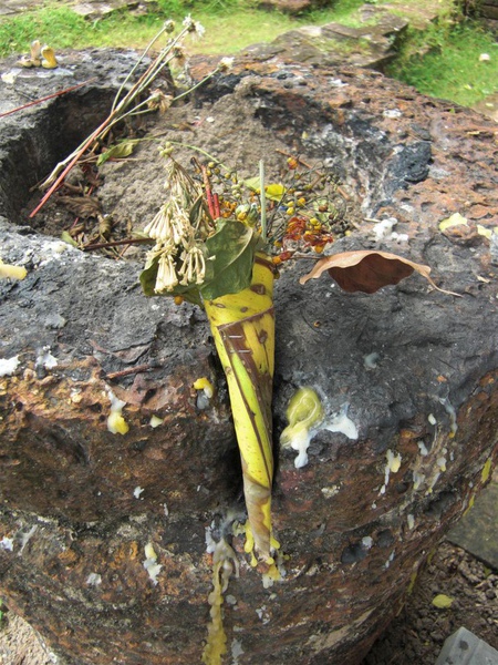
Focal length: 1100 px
How long is the fallen leaf seen at (367, 270) please? Answer in inches. Answer: 4.7
Which would the camera see as farther away: the bundle of twigs seen at (130, 101) or the thin plant stem seen at (262, 200)? Answer: bundle of twigs
What's the depth to the banana leaf cone seen at (251, 389)? Answer in inches. Answer: 31.4
which one is more distant the red flower stem seen at (73, 162) or the fallen leaf seen at (367, 270) Answer: red flower stem
